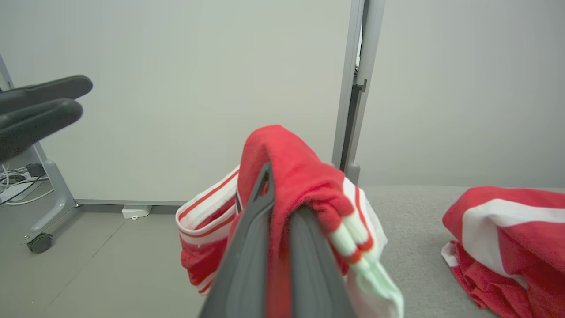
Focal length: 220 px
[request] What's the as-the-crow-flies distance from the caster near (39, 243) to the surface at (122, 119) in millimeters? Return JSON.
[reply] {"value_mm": 493}
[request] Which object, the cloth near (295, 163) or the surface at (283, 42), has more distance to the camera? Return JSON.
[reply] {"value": "surface at (283, 42)"}
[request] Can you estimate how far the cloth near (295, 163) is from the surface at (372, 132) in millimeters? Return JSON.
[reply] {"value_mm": 631}
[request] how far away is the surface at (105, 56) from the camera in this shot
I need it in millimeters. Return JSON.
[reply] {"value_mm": 558}
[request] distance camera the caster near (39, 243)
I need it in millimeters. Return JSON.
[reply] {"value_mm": 651}
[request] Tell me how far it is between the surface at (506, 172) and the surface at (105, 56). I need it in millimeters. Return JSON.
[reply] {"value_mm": 1288}
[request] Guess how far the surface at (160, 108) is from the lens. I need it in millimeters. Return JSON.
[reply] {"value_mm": 622}
